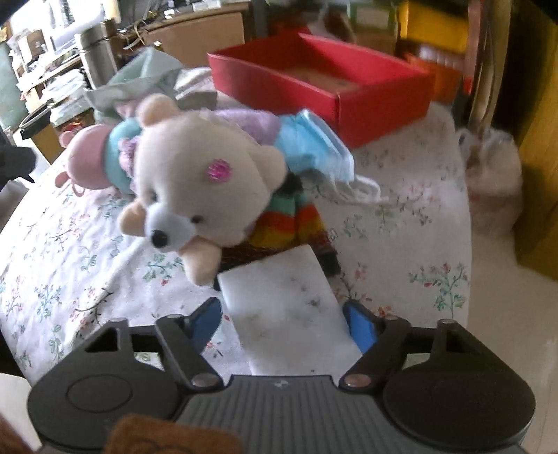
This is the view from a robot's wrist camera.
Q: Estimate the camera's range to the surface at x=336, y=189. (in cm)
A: The camera is 19.8 centimetres from the surface at x=336, y=189.
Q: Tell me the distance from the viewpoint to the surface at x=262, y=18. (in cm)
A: I'd say 49.5 centimetres.
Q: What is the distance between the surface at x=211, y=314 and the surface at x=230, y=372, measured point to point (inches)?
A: They're about 2.1 inches apart.
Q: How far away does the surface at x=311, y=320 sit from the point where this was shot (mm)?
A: Roughly 118 millimetres.
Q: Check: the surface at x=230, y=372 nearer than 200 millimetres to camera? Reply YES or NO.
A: YES
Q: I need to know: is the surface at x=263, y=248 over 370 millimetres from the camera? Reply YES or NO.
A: NO
